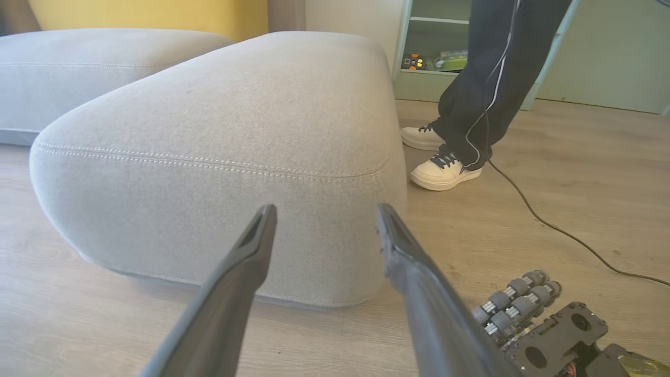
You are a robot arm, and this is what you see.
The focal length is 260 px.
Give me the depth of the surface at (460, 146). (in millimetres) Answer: about 853mm
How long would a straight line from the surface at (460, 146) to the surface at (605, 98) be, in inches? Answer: about 70.0in
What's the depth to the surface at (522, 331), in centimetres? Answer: about 35.7cm
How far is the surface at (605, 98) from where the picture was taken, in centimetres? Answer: about 169.9cm
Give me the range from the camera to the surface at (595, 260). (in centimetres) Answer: about 65.8cm
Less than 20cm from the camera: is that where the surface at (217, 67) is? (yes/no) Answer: no
